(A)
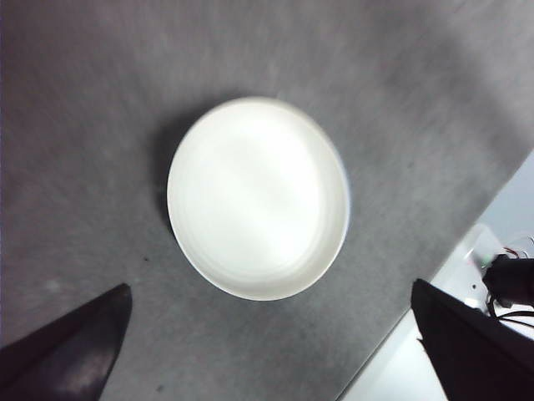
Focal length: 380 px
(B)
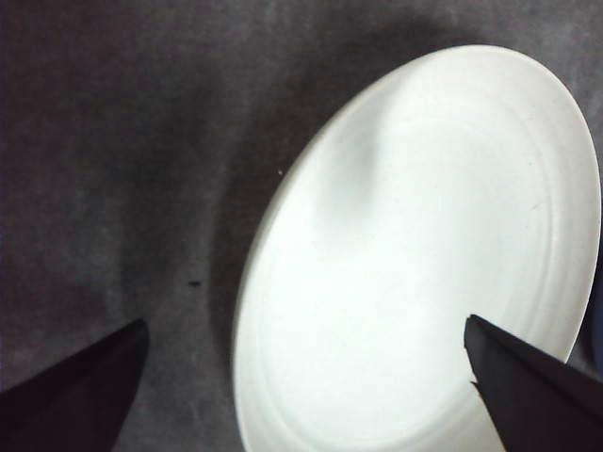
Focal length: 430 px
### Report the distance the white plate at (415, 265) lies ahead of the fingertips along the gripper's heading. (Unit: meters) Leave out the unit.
0.065

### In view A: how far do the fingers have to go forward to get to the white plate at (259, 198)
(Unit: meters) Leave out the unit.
0.278

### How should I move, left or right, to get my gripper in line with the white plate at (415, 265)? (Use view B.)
right

